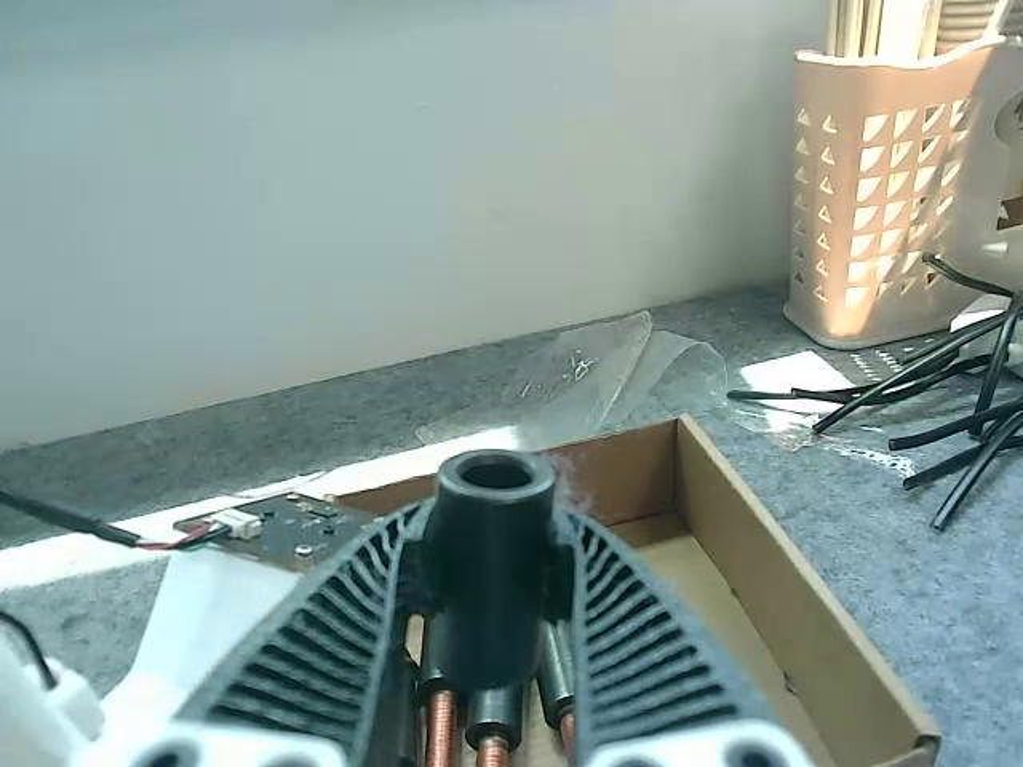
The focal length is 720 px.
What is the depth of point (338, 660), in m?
0.088
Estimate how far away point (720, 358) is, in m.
0.437
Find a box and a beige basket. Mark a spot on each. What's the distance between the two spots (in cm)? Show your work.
Box: at (753, 550), depth ≈ 25.2 cm
Beige basket: at (895, 176), depth ≈ 38.1 cm
Offset in the image plane ≈ 20.3 cm
Depth offset = 38.1 − 25.2 = 12.9 cm
Total distance = √(offset in the image plane² + depth offset²) = √(20.3² + 12.9²) = 24.1 cm
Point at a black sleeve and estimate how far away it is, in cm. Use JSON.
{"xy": [491, 550], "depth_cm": 11.0}
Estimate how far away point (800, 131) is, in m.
0.415
